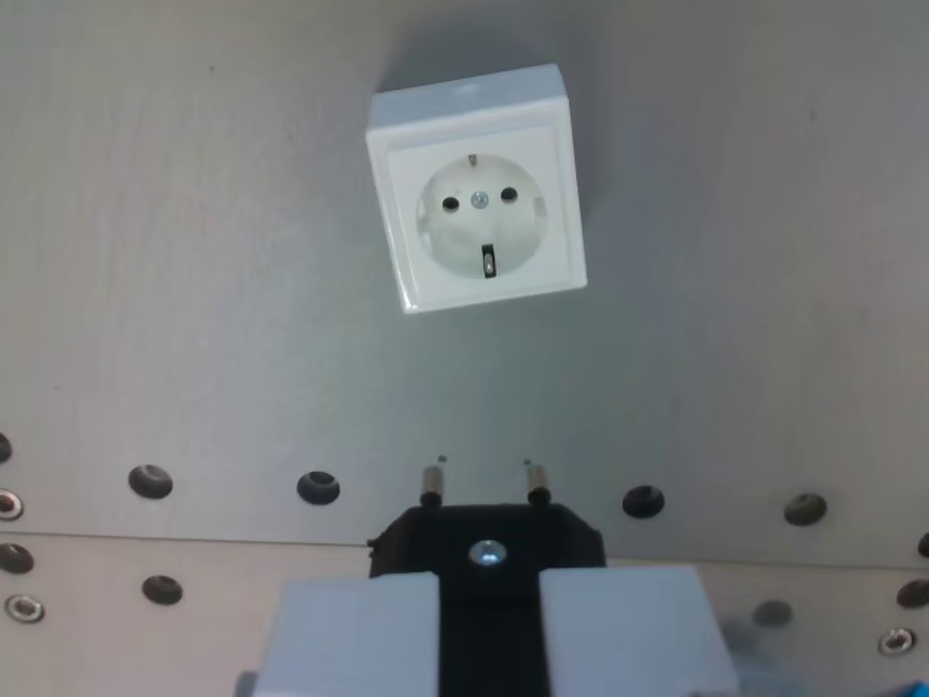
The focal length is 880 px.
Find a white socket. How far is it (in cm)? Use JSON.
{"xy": [472, 156], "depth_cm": 26.2}
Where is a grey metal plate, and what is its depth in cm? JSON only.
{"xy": [205, 325], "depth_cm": 34.2}
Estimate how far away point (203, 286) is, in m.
0.334
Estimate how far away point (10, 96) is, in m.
0.302
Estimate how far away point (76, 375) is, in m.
0.352
